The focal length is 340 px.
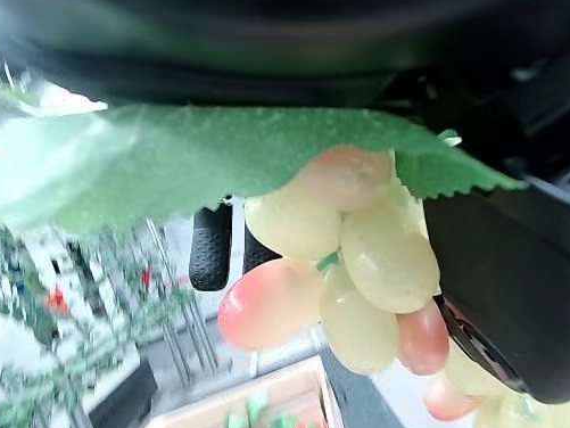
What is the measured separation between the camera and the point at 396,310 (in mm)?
82

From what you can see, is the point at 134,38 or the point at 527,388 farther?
the point at 527,388

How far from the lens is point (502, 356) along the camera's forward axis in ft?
0.245

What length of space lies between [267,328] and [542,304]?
0.202ft

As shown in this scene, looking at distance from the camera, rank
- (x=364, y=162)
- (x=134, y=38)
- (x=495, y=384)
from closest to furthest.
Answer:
(x=134, y=38) < (x=364, y=162) < (x=495, y=384)

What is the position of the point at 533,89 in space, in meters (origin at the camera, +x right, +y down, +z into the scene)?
(0.034, -0.017, 0.049)

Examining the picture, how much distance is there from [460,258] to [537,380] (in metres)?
0.030

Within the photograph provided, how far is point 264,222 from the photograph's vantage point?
85 millimetres

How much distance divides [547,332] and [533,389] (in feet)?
0.071

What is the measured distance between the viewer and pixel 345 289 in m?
0.088

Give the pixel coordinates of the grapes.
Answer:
[353, 269]

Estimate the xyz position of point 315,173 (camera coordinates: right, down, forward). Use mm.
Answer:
(7, -9, 75)

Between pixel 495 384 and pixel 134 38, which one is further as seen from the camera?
pixel 495 384

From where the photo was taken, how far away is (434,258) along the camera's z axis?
79 mm

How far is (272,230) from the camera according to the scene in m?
0.085

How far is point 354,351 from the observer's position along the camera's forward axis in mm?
89

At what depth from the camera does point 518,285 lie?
0.061m

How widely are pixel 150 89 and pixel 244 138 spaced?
0.62 inches
